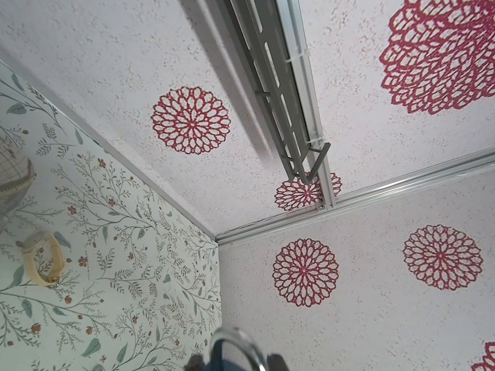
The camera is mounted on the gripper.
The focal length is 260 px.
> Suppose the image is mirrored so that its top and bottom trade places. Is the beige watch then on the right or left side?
left
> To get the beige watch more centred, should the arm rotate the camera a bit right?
no
